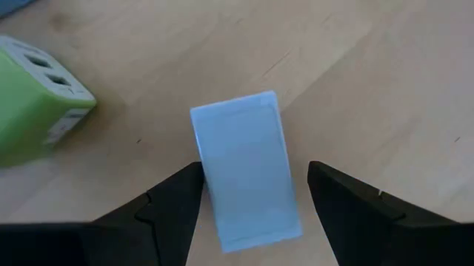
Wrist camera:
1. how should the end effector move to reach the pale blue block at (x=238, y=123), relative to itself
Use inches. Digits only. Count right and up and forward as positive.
(-0.4, +1.0, -0.2)
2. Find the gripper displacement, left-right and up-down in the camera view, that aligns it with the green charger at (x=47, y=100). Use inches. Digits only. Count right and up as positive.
(-2.7, +1.5)
